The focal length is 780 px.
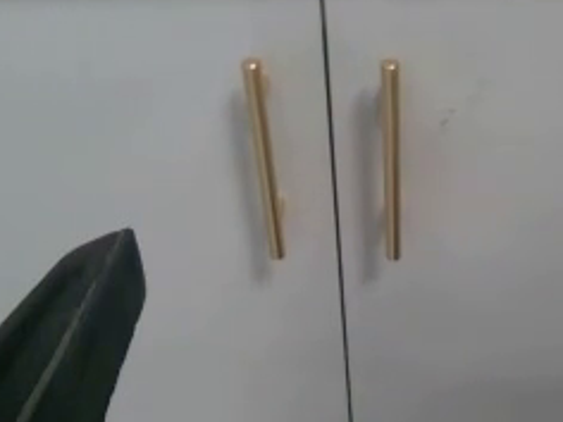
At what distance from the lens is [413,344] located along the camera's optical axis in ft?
1.977

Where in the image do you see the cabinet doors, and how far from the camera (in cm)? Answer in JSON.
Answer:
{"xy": [323, 256], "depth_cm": 55.2}

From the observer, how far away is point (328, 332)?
601mm

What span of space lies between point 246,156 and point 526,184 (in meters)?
0.182

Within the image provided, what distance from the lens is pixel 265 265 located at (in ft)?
1.836

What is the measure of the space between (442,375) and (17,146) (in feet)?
1.179

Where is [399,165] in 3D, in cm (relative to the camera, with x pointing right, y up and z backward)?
(7.6, 2.8, -50.0)

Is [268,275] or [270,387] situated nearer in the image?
[268,275]

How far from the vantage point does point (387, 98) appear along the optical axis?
44.9 cm

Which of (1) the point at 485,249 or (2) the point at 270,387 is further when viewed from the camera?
(2) the point at 270,387

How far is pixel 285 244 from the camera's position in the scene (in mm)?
552

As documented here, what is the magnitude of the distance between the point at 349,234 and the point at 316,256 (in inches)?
1.22

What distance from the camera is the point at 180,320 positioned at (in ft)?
1.966

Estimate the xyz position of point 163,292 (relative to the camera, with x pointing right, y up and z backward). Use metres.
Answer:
(-0.085, -0.061, -0.582)

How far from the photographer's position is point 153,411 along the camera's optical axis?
2.196ft

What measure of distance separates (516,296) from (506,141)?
0.139 m

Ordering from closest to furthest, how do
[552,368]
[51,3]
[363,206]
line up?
1. [51,3]
2. [363,206]
3. [552,368]

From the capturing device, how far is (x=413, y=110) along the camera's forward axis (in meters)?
0.475
